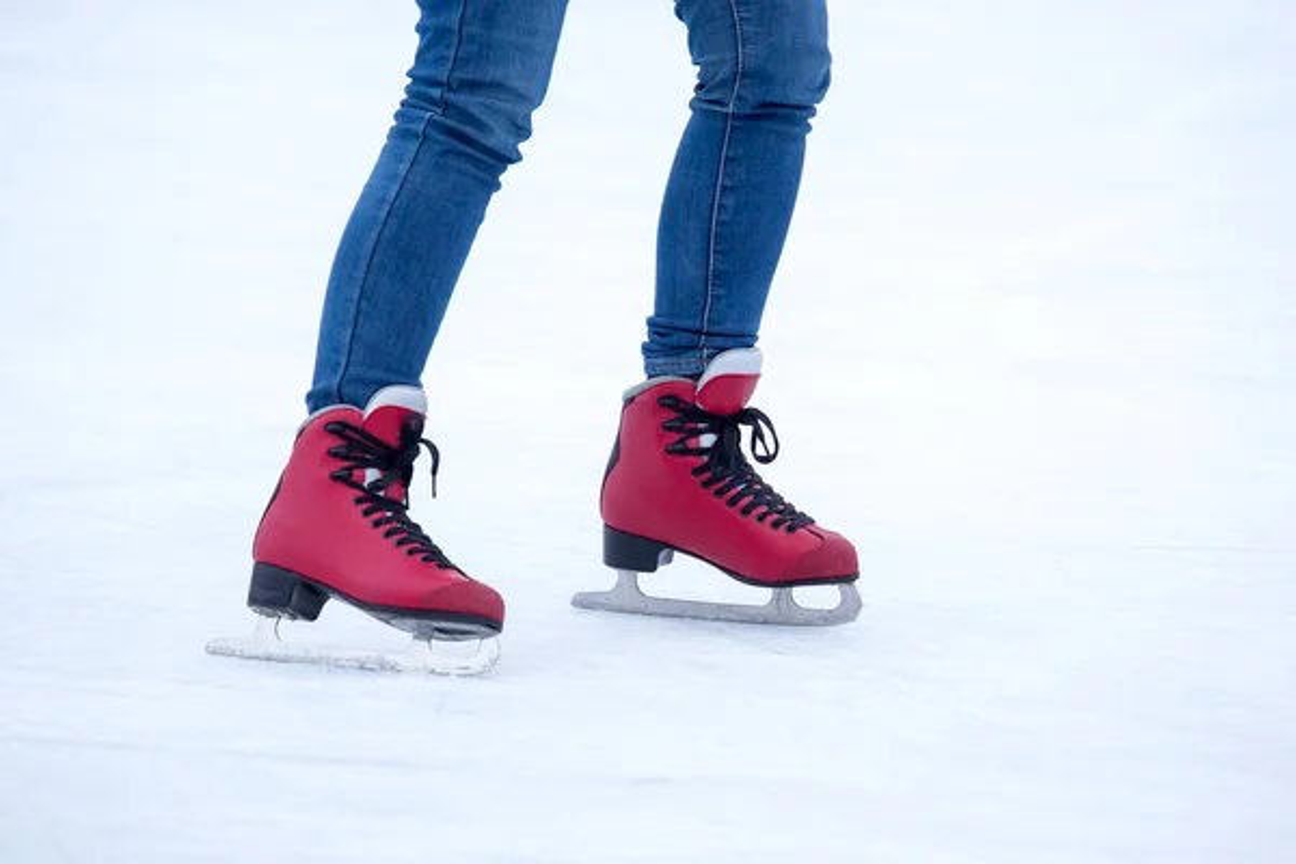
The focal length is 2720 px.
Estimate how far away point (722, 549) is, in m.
2.833
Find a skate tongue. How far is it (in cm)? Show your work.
Position in the image: (394, 424)
Opposite edges: (385, 493), (400, 387)
Apparent size = √((400 − 385)² + (493 − 387)²) = 107 px
Physical size ≈ 10.3 cm
Distance = focal length × physical size ÷ apparent size = 2720 × 10.3 ÷ 107 = 261.8 cm
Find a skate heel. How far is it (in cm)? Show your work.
Position in the image: (284, 595)
Opposite edges: (251, 584), (322, 608)
Apparent size = √((322 − 251)² + (608 − 584)²) = 75 px
Physical size ≈ 7.1 cm
Distance = focal length × physical size ÷ apparent size = 2720 × 7.1 ÷ 75 = 257.5 cm
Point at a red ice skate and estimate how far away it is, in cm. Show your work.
Position in the image: (363, 541)
Opposite edges: (320, 411), (411, 668)
Apparent size = √((411 − 320)² + (668 − 411)²) = 273 px
Physical size ≈ 25.8 cm
Distance = focal length × physical size ÷ apparent size = 2720 × 25.8 ÷ 273 = 257.1 cm
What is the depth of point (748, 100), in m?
2.835
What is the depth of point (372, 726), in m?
2.339
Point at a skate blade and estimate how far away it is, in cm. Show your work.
Position in the image: (357, 657)
Opposite edges: (208, 644), (497, 662)
Apparent size = √((497 − 208)² + (662 − 644)²) = 290 px
Physical size ≈ 26.9 cm
Distance = focal length × physical size ÷ apparent size = 2720 × 26.9 ÷ 290 = 252.3 cm
